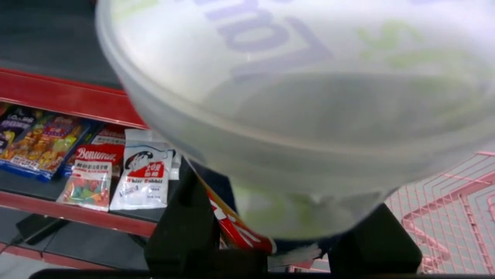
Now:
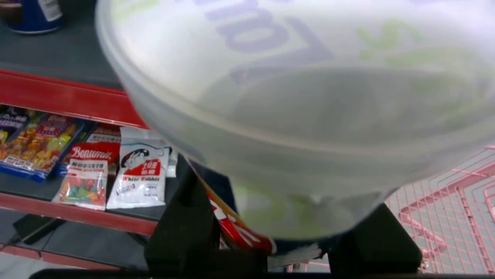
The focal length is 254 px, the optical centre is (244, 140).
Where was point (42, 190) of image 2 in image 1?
[47, 190]
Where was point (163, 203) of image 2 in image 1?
[166, 205]
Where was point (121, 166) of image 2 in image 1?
[125, 167]
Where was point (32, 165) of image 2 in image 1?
[38, 165]
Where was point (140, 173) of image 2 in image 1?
[143, 175]
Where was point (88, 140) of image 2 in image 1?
[93, 142]
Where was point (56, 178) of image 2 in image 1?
[61, 179]
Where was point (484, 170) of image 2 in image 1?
[487, 178]
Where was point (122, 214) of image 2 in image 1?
[124, 215]
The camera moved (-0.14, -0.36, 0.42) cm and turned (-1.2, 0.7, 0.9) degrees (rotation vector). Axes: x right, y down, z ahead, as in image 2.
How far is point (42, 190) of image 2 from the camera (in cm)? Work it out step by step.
Same point in image 1: (47, 190)
Lens distortion: small
Without the rotation = (47, 190) rotated by (1.2, -0.7, -0.9) degrees = (44, 188)
Parallax in x = 44 - 42 = 2 px, too small to triangulate
Depth by eye ~ 61.7 cm
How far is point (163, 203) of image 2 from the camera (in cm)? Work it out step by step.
Same point in image 1: (166, 205)
Lens distortion: small
Without the rotation = (166, 205) rotated by (1.2, -0.7, -0.9) degrees = (164, 201)
Parallax in y = 201 - 203 = -2 px, too small to triangulate
Depth by eye ~ 61.9 cm
